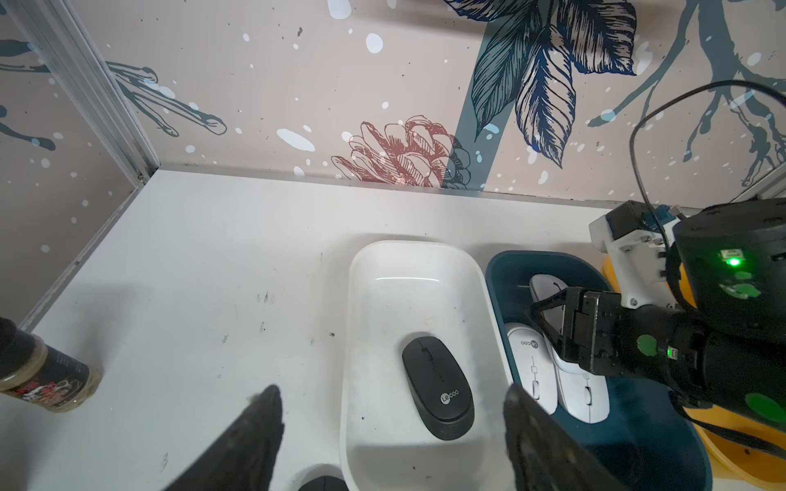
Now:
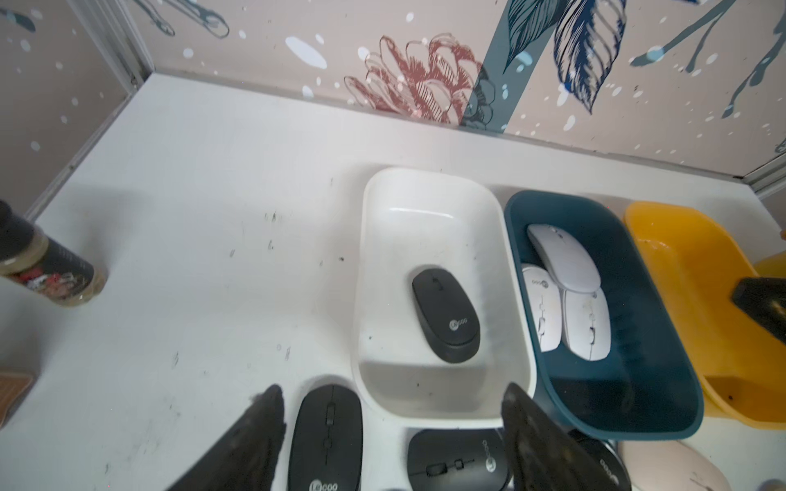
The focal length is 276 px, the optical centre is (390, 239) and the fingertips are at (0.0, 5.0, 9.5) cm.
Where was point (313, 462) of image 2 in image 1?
out of view
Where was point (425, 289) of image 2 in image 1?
[414, 360]
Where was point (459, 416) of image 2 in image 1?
out of view
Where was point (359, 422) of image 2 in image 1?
out of view
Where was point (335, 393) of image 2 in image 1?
[327, 484]
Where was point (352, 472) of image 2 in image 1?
out of view
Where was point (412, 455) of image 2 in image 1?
out of view
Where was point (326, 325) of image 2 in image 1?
[317, 408]
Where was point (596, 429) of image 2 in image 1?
out of view
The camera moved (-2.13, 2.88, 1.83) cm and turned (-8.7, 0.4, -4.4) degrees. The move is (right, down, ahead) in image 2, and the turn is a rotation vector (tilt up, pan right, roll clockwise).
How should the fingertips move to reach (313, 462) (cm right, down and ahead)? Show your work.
Same point in image 1: out of view, so can't triangulate
Depth by eye ≈ 21.5 cm
Right of the camera ≈ -6.1 cm
Down from the camera ≈ 16.3 cm
Offset = (right, down, depth) − fingertips = (-6.1, 16.3, 21.5) − (0.0, 5.0, 9.5) = (-6.1, 11.3, 12.0) cm
Would closing now pinch that exact spot? no
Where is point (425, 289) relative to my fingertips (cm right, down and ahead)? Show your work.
Same point in image 1: (414, 360)
Lens distortion: small, but non-square pixels can throw off triangulation
Depth by eye ≈ 30.1 cm
Right of the camera ≈ 3.8 cm
Down from the camera ≈ 5.1 cm
Offset = (right, down, depth) − fingertips = (3.8, 5.1, 30.1) − (0.0, 5.0, 9.5) = (3.8, 0.1, 20.6) cm
Would closing now pinch that exact spot? no
